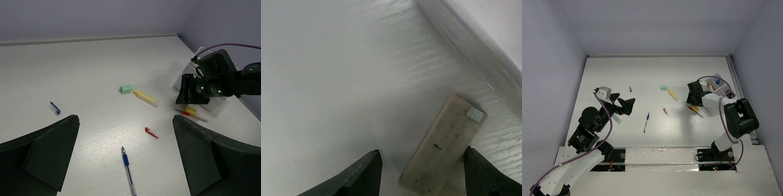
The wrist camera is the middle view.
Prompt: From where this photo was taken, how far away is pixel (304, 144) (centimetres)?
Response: 15.6cm

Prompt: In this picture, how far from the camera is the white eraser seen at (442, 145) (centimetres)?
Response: 13.8cm

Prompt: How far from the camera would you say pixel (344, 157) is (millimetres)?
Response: 155mm

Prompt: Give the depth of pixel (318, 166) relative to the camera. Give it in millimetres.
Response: 157mm

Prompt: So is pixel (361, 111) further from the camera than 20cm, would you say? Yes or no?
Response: no

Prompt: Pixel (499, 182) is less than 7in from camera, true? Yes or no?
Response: yes

